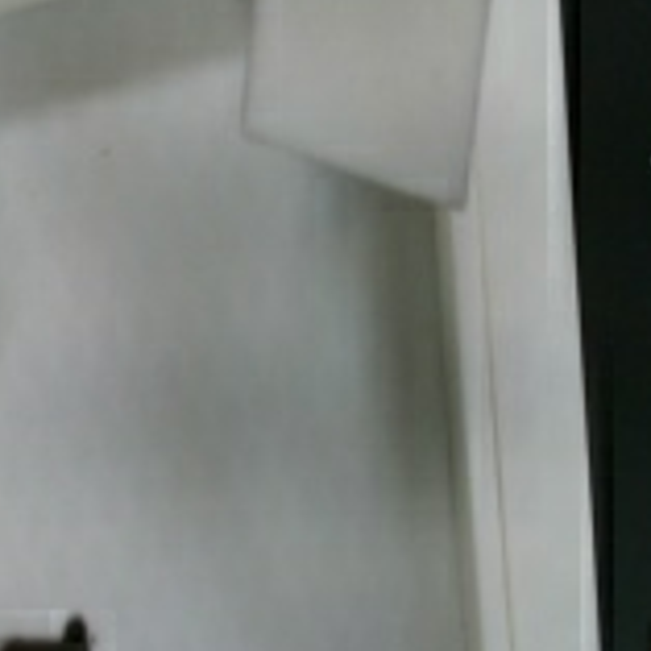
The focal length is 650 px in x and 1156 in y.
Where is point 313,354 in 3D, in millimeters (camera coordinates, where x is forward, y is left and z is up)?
(176, 3, -4)

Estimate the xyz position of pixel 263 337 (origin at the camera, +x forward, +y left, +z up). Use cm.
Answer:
(17.6, 1.7, -0.2)

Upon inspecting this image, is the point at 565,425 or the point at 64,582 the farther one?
the point at 64,582

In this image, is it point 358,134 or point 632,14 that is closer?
point 358,134

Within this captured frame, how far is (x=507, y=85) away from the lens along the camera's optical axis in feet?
0.472

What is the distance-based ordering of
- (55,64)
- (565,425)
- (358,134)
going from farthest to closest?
(55,64) > (565,425) > (358,134)

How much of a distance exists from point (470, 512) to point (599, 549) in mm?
51

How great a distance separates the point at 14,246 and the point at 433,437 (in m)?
0.115

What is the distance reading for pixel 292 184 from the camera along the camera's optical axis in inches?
6.78

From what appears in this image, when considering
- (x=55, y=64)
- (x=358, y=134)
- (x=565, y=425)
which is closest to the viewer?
(x=358, y=134)

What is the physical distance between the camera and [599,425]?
7.08 inches

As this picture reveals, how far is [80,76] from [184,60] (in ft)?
0.088

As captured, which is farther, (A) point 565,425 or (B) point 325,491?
(B) point 325,491

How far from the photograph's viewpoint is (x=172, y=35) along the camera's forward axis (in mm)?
168

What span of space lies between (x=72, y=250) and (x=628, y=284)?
14.8cm

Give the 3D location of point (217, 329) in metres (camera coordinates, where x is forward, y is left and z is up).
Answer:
(0.175, 0.029, -0.001)

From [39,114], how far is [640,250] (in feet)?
0.523

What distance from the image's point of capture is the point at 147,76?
169 millimetres

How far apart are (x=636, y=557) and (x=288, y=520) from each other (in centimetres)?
9.7

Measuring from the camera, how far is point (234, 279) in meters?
0.174

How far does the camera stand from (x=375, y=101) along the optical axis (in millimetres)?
88

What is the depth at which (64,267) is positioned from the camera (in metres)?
0.173

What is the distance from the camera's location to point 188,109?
17.0 centimetres
